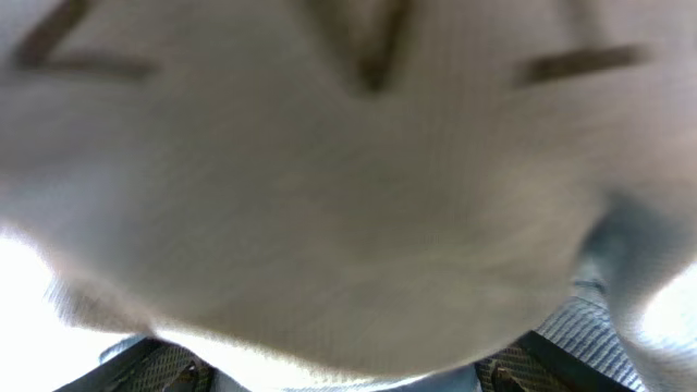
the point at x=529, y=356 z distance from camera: 68 millimeters
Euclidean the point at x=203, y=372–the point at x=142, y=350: 23 millimeters
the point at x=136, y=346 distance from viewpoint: 67 millimeters
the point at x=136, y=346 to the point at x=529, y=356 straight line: 75 millimeters
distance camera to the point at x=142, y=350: 65 millimeters
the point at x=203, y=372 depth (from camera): 84 millimeters
